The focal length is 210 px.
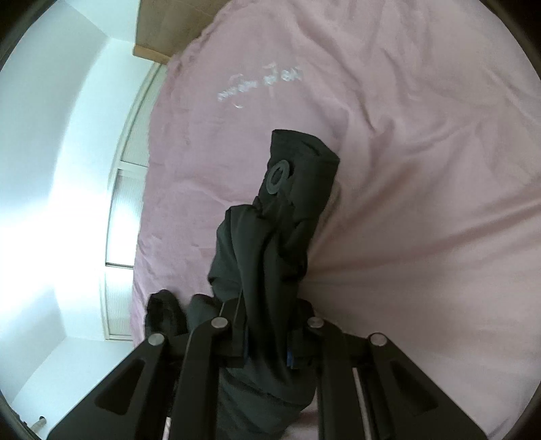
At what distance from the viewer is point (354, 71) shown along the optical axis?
0.118 metres

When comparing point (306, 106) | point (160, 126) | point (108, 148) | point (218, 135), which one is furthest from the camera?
point (108, 148)

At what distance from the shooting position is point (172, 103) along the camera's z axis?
0.565 metres

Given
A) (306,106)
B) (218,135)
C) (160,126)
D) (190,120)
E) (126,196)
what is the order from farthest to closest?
(126,196)
(160,126)
(190,120)
(218,135)
(306,106)

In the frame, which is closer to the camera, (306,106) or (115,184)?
(306,106)

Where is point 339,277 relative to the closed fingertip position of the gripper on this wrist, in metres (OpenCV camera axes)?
(0.054, 0.001, 0.021)

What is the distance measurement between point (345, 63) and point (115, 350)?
2178mm

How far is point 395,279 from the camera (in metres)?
0.121

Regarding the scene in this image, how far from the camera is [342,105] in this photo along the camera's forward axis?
14.3 cm

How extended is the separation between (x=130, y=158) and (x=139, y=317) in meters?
0.957

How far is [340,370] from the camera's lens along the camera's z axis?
1.92 inches

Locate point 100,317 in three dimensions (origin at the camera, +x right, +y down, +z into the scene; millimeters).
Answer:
(-1407, 750, 1200)

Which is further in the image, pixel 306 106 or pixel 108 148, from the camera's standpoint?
pixel 108 148

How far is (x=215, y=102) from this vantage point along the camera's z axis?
333 millimetres

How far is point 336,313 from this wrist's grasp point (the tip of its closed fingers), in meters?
0.065

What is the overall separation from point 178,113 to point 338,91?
57.3 centimetres

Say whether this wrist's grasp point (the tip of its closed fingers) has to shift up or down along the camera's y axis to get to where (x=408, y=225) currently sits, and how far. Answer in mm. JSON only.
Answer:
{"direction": "up", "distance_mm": 38}

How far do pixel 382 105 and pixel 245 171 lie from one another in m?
0.192

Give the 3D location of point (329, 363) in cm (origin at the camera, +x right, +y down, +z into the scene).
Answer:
(1.9, 4.2, 5.2)

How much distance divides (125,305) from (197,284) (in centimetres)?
151.9

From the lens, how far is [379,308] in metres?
0.125

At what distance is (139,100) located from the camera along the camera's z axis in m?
0.905

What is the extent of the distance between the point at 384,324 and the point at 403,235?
0.064 meters

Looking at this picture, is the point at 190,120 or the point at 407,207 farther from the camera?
the point at 190,120

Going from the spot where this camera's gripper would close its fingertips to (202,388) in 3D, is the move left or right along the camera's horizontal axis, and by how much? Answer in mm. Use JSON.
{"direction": "left", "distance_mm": 19}

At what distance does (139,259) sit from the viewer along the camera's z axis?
946 mm

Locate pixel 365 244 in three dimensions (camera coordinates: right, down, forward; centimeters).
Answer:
(7.0, 1.2, 13.9)
